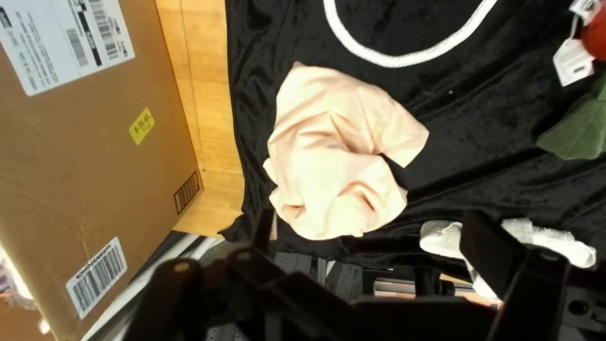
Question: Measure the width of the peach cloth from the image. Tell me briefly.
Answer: 7.1 in or so.

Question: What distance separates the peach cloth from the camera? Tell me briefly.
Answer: That's 18.4 in.

